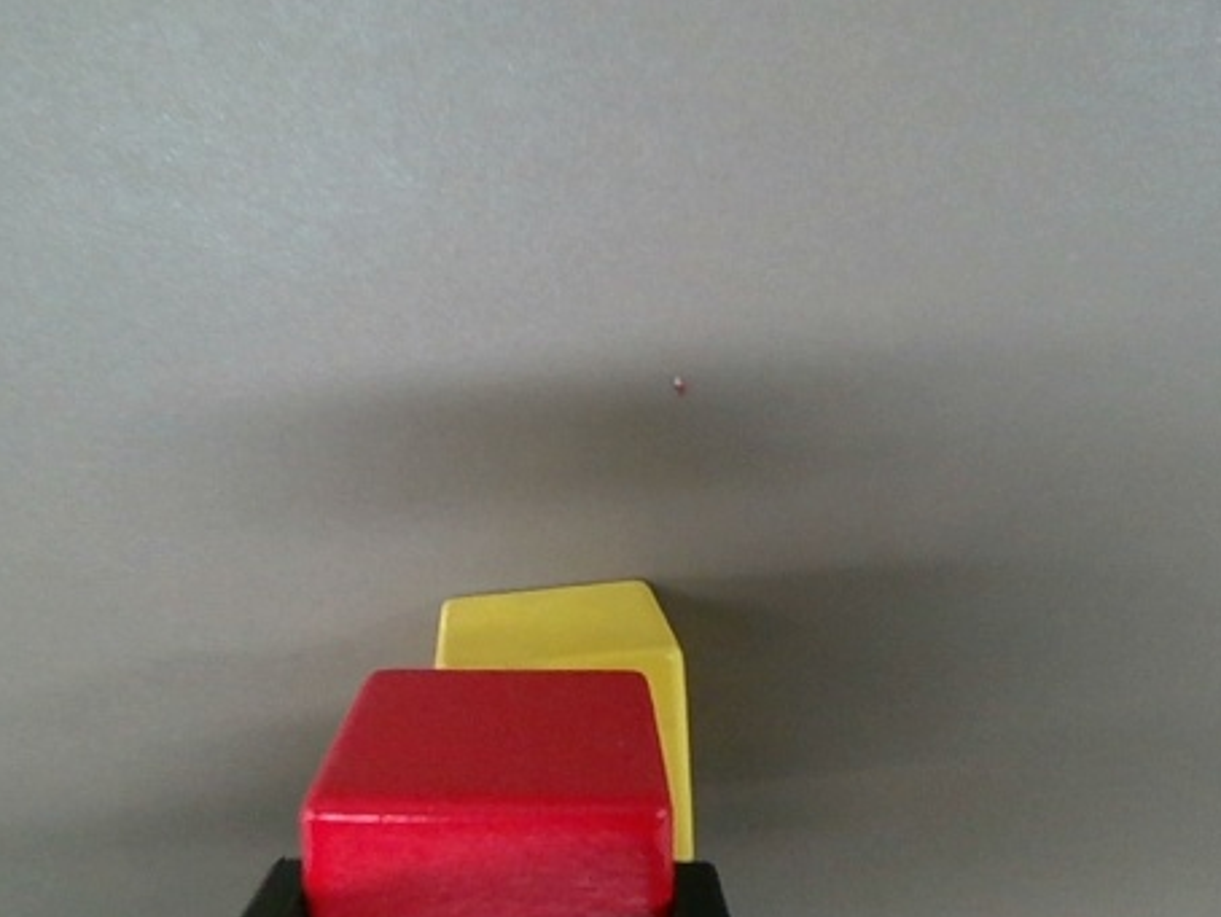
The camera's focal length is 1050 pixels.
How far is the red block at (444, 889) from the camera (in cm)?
14.5
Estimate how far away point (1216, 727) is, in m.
0.27
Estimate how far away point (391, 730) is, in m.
0.16
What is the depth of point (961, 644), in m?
0.26
